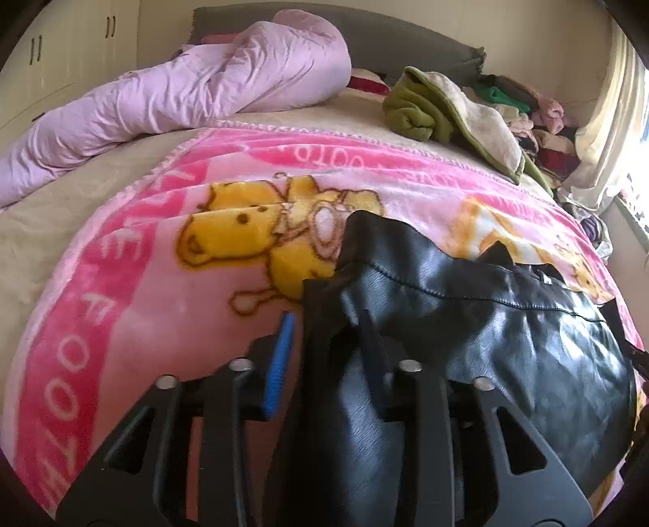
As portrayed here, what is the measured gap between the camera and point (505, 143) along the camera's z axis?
21.94 inches

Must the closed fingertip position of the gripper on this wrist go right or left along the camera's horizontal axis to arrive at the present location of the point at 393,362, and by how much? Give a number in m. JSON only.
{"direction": "right", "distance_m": 0.024}

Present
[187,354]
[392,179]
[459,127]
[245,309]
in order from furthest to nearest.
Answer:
1. [459,127]
2. [392,179]
3. [245,309]
4. [187,354]

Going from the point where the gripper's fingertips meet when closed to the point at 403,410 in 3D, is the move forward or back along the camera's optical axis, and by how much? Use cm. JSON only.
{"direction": "back", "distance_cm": 6.8}

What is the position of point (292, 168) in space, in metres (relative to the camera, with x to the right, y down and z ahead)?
(-0.041, -0.118, 0.310)

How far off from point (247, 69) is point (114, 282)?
54.1cm

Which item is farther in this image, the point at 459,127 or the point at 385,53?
the point at 385,53

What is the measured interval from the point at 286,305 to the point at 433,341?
0.335ft

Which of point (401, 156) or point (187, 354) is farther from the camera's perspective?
point (401, 156)

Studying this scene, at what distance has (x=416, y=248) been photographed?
158 millimetres

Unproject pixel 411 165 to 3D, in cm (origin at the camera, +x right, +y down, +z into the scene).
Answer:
(15.2, -16.3, 39.5)

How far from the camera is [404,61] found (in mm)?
1209

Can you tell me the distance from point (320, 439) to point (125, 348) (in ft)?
0.453

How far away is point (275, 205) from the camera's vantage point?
24.9 centimetres

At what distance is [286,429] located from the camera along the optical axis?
0.093 m

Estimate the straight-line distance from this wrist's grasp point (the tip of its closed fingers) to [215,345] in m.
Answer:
0.073

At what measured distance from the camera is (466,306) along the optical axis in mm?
147

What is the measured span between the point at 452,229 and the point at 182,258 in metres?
0.294

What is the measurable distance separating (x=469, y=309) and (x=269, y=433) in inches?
5.74

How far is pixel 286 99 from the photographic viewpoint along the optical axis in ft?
1.908

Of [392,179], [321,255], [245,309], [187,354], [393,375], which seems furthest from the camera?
[392,179]

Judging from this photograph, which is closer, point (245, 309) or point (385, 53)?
point (245, 309)

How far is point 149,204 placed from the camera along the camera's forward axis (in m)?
0.217

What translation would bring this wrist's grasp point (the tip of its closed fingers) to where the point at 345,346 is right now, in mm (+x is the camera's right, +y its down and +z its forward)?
(11, 8, -12)

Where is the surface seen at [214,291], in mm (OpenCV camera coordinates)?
(-80, 24, 171)

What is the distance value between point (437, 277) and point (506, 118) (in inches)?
61.12

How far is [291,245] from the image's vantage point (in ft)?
0.702
